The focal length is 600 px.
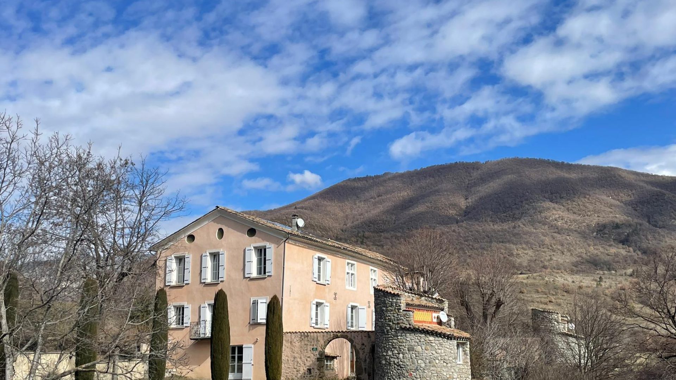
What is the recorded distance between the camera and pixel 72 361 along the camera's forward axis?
80.6 ft

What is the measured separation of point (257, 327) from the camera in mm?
28031

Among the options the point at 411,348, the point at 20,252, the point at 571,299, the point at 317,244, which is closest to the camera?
the point at 20,252

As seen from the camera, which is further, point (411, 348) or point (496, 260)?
point (496, 260)

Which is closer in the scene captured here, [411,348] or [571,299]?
[411,348]

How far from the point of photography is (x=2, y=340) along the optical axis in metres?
11.4

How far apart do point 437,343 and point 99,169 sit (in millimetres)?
12117

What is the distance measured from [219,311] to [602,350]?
1872cm

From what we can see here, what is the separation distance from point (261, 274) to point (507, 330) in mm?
13536

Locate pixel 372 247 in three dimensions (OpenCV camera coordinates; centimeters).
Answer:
(411, 685, 7169)

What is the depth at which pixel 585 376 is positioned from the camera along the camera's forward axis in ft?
85.1

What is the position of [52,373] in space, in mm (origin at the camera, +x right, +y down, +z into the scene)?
(-5391, 3466, 11320)

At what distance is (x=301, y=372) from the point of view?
25.3 metres

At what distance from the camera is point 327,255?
31.2 m

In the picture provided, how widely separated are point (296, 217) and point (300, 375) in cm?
1006

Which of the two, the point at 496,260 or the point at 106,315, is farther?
the point at 496,260

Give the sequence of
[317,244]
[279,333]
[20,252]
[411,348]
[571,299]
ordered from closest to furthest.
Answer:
1. [20,252]
2. [411,348]
3. [279,333]
4. [317,244]
5. [571,299]

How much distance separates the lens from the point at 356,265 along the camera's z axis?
3369 cm

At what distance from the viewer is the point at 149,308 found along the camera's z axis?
16750mm

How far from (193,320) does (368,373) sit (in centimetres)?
1113

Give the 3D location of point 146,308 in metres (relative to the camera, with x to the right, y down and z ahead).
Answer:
(-5.89, 3.63, 18.38)

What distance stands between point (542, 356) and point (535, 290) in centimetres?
2422

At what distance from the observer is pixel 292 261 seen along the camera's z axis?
94.1 ft
